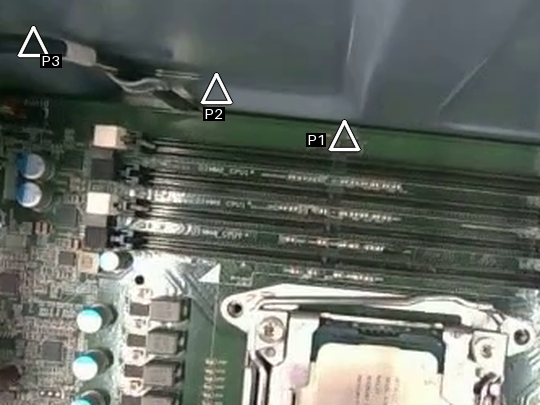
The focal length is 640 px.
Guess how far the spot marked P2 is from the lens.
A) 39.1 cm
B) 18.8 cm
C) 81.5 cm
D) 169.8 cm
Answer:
B
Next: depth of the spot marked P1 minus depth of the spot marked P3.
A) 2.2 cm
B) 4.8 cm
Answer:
B
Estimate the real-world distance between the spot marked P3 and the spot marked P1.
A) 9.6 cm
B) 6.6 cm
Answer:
A
